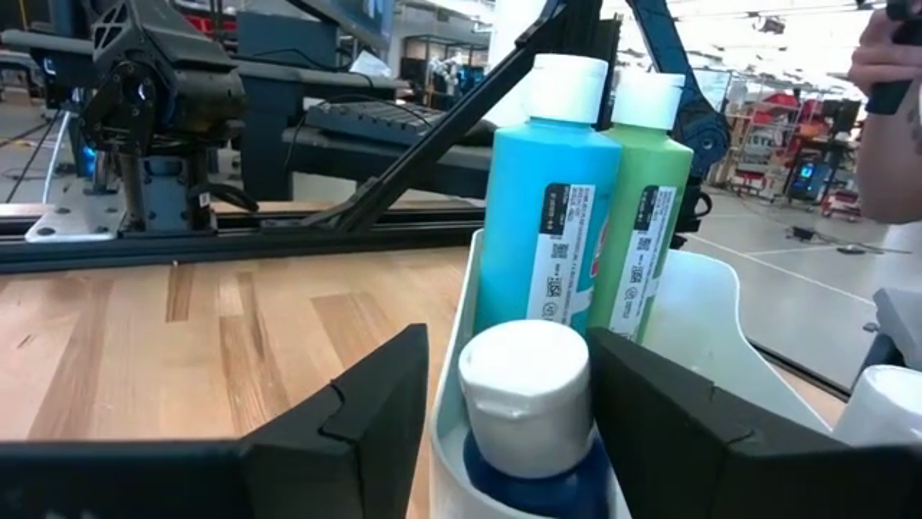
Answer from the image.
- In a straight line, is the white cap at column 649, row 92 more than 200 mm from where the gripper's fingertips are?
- No
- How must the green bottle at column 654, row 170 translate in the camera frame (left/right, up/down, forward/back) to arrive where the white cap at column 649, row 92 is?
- Left by 1 mm, up by 33 mm, forward by 4 mm
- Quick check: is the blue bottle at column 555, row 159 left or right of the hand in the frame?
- Right
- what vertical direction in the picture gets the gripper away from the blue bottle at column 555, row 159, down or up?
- Down
